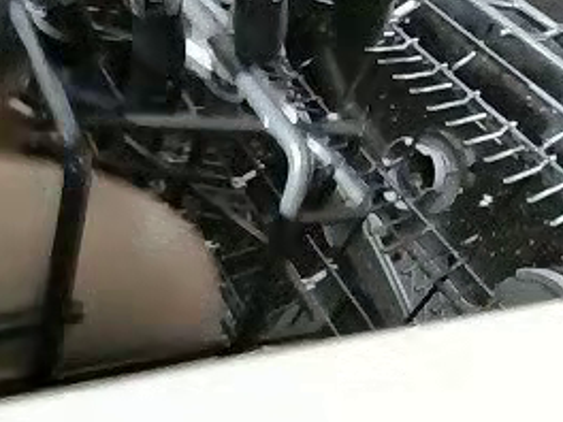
* **the spot at (x=444, y=386) depth from viewpoint:** 8.9 cm
* **the spot at (x=561, y=352) depth (from camera):** 9.7 cm
* **estimated depth of the spot at (x=421, y=412):** 8.5 cm
* **depth at the spot at (x=372, y=388):** 8.6 cm
